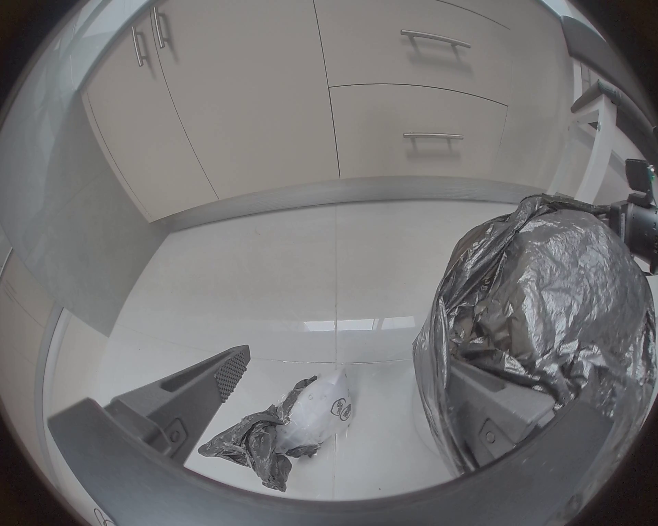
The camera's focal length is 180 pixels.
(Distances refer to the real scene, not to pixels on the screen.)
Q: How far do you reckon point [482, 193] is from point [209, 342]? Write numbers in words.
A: Ninety-one centimetres.
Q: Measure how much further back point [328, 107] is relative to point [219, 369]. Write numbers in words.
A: Twenty-four centimetres.
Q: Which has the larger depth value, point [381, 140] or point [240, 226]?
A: Point [240, 226].
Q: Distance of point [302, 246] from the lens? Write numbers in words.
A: Forty-six centimetres.
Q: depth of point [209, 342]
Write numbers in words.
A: Thirty-one centimetres.
